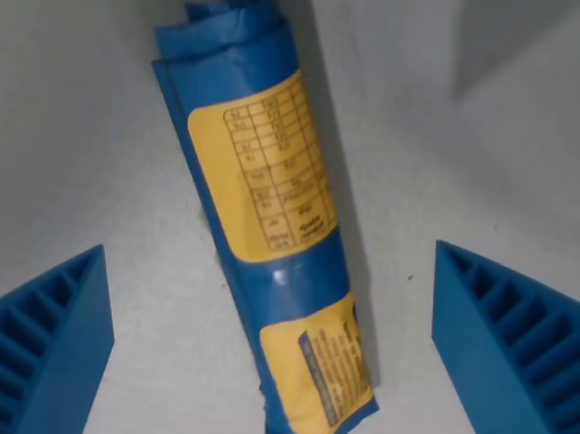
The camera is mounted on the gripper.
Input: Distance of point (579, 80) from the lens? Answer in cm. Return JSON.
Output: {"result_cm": 25.1}
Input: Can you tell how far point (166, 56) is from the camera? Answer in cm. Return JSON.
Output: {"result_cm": 22.4}
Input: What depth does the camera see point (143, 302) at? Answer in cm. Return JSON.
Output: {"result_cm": 27.3}
